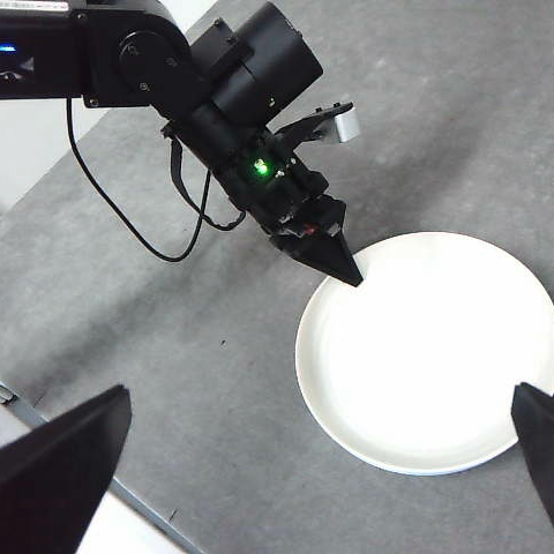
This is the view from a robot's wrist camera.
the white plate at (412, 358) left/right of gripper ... right
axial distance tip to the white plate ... 27.3 cm
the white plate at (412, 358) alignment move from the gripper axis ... 7.6 cm to the right, 14.8 cm down
